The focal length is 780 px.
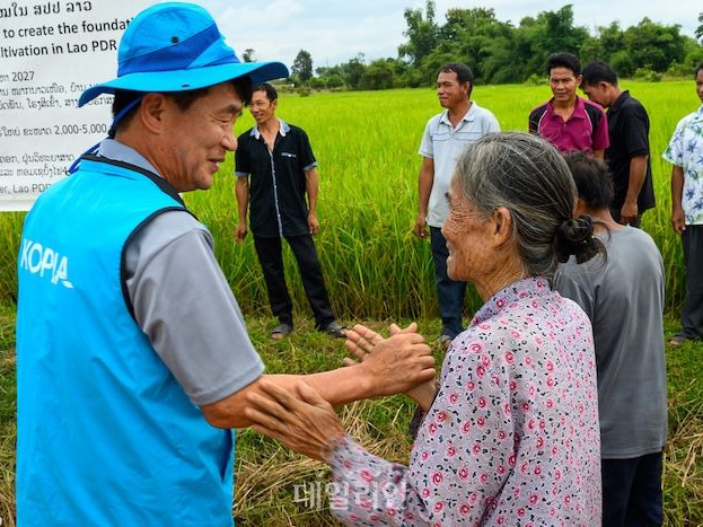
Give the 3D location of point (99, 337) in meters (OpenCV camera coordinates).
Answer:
(-0.42, 0.12, 1.32)

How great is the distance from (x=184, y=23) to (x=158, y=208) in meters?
0.38

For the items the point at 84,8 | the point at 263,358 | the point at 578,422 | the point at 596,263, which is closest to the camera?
the point at 578,422

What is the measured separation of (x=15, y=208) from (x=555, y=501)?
3.59 metres

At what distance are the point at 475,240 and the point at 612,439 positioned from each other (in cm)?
109

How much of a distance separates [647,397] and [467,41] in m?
35.1

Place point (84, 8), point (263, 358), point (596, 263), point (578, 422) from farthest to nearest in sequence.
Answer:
point (263, 358), point (84, 8), point (596, 263), point (578, 422)

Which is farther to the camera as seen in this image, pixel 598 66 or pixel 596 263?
pixel 598 66

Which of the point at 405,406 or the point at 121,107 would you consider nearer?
the point at 121,107

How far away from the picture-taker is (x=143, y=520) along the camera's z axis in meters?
1.37

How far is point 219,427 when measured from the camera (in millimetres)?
1394

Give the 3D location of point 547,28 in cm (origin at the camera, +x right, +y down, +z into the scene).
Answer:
(851, -1017, 3399)

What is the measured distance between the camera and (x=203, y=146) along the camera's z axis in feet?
5.02

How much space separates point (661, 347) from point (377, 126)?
9.21m

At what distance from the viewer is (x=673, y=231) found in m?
5.57

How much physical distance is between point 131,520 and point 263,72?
89 centimetres

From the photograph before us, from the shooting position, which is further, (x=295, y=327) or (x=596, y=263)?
(x=295, y=327)

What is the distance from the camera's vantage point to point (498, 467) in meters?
1.29

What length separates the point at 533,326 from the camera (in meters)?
1.38

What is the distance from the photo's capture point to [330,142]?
31.7ft

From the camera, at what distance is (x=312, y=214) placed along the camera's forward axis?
5.47m

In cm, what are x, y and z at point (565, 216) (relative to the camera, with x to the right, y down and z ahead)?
(42, -9, 152)

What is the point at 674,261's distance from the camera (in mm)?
5430
